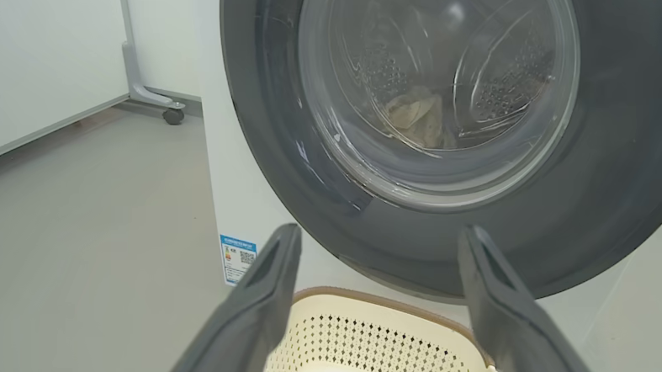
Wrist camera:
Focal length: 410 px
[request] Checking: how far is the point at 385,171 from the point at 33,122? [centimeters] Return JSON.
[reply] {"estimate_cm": 106.6}
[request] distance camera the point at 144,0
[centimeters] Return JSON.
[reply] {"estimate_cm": 129.9}
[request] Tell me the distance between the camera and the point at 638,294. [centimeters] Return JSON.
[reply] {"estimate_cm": 79.1}
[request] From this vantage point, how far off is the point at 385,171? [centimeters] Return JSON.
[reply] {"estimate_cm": 54.5}
